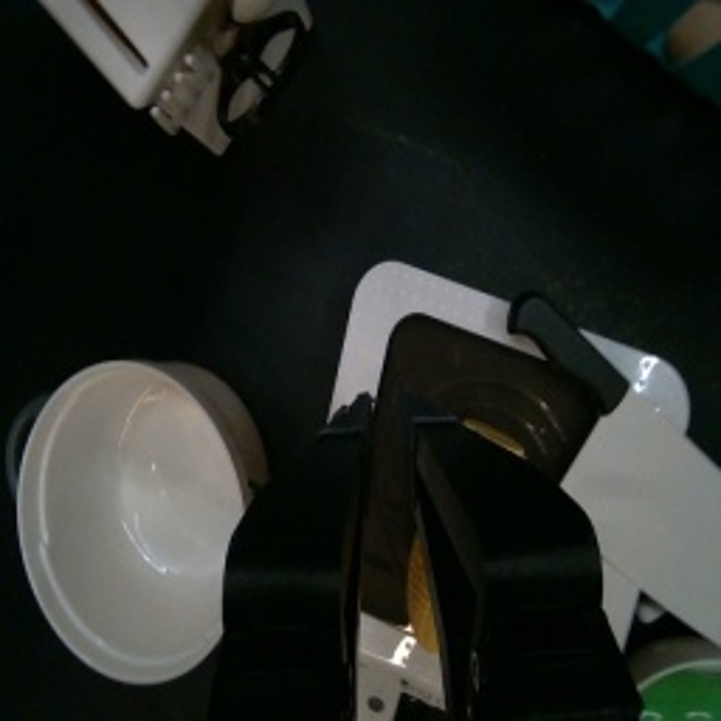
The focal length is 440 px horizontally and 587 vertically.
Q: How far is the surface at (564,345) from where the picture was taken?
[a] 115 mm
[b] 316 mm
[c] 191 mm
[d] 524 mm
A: [c] 191 mm
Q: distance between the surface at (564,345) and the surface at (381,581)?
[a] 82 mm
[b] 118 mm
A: [b] 118 mm
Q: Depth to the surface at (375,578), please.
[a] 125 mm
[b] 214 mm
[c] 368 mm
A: [b] 214 mm
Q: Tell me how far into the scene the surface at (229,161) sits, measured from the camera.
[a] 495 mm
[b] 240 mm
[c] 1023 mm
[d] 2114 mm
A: [b] 240 mm
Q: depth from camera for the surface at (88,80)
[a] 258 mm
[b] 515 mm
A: [a] 258 mm
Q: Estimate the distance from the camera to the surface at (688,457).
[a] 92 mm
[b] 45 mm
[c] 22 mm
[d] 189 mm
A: [d] 189 mm
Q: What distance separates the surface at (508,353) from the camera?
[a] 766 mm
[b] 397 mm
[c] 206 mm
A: [c] 206 mm
